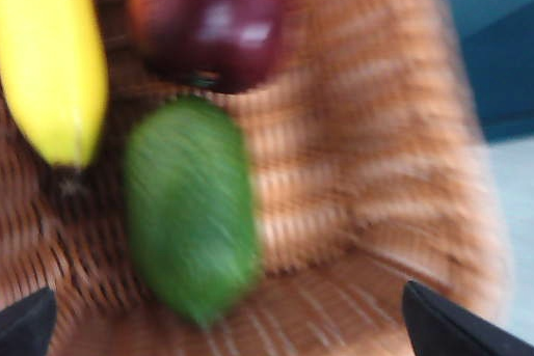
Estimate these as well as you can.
Compared with the yellow banana, which side edge of the frame is the dark purple fruit located at (208, 7) closer to, right or left?
=> right
Would telling the robot to swing its gripper rightward in the camera frame send it toward it or away from it, with respect to the yellow banana?
=> away from it
If you scatter-plot the objects' pixel coordinates on matplotlib's default y-up axes without inverting them, which of the avocado or the yellow banana is plotted lower?
=> the yellow banana
